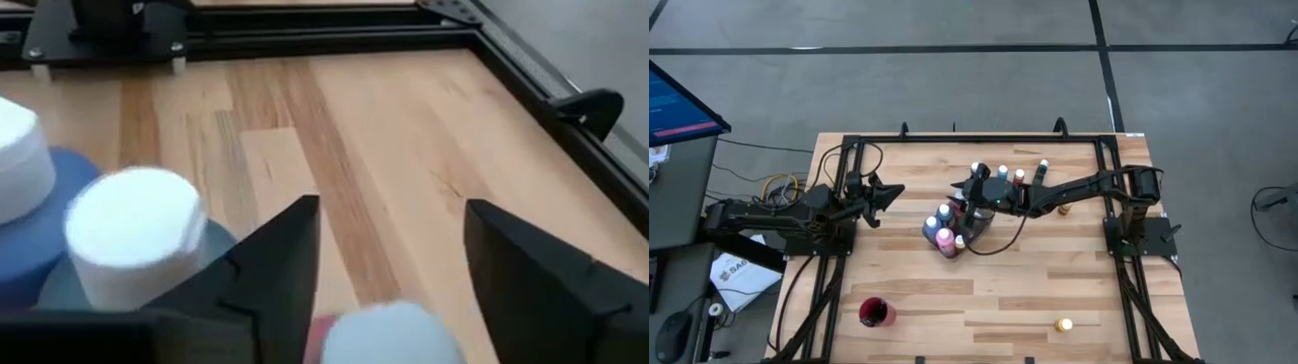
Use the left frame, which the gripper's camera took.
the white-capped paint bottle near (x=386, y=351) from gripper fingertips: 0.03 metres
